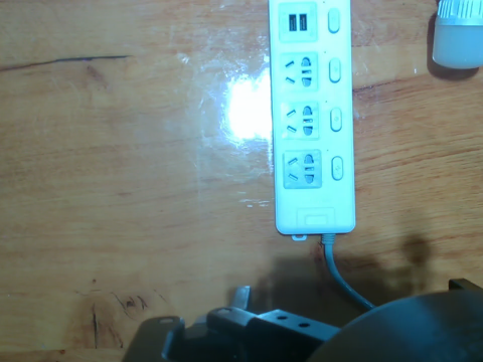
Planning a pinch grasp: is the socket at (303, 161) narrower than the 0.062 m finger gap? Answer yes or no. Yes
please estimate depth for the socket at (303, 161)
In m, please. The distance between the lens and the socket at (303, 161) is 0.394 m.
